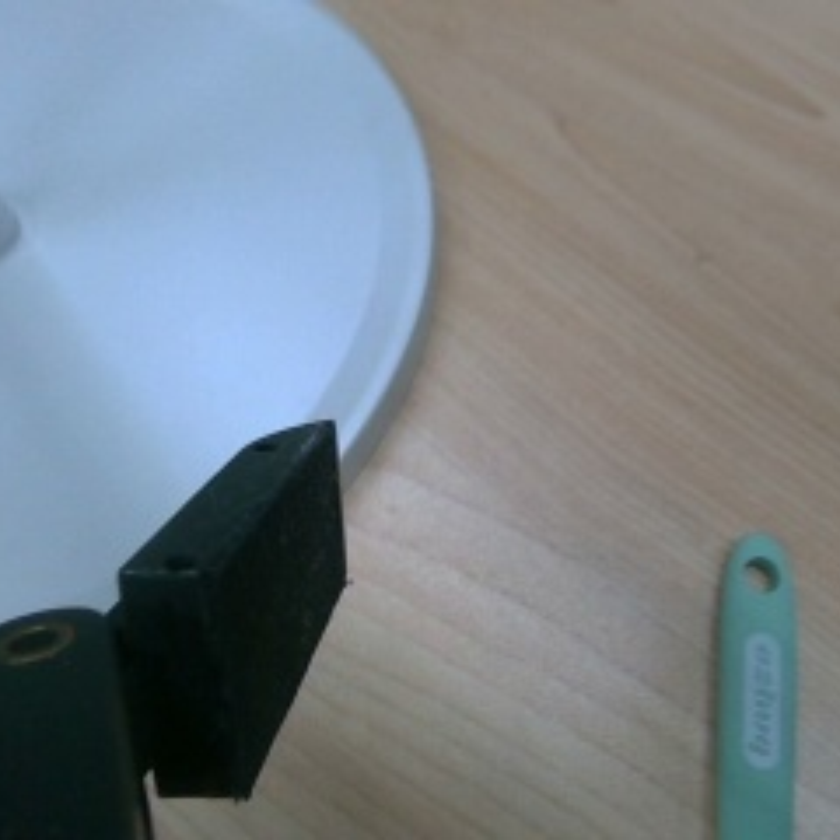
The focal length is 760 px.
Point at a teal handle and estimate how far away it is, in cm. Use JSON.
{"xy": [757, 603], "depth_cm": 15.0}
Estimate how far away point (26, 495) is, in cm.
15.0
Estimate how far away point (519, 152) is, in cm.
19.9
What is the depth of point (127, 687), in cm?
6.3
